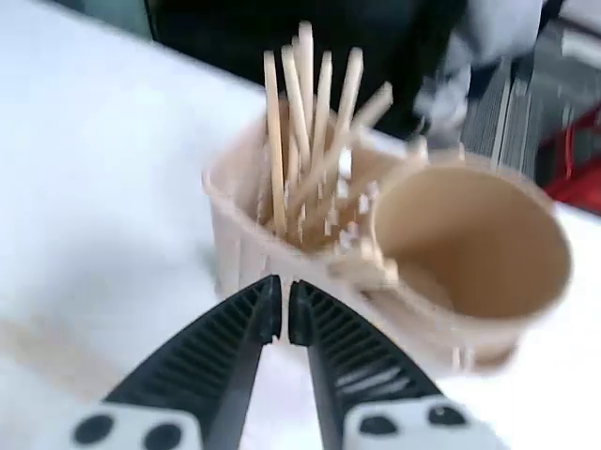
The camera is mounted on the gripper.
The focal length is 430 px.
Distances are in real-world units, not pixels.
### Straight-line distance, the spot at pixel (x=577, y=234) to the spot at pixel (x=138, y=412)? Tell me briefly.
~16.6 in

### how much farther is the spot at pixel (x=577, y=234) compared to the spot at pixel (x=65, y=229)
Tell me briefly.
By about 2.4 in.

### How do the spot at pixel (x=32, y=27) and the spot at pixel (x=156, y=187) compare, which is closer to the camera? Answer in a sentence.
The spot at pixel (x=156, y=187) is nearer the lens.

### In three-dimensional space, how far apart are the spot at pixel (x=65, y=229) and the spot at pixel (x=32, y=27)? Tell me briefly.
Roughly 8.9 in in a straight line.

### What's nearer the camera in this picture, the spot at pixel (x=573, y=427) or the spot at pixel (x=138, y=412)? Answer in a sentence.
That would be the spot at pixel (x=138, y=412).

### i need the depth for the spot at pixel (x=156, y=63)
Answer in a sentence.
Its depth is about 16.3 in.

